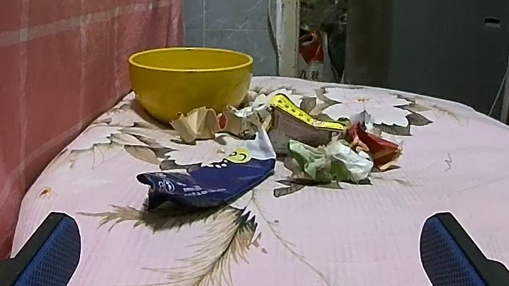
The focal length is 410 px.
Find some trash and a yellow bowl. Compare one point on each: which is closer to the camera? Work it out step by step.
Trash: at (326, 163), depth ≈ 28.4 cm
Yellow bowl: at (179, 80), depth ≈ 38.5 cm
Depths: 28.4 < 38.5
Answer: trash
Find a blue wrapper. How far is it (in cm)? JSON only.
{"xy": [201, 187], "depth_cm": 24.5}
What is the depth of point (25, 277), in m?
0.077
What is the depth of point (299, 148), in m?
0.284
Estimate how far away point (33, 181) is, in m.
0.299
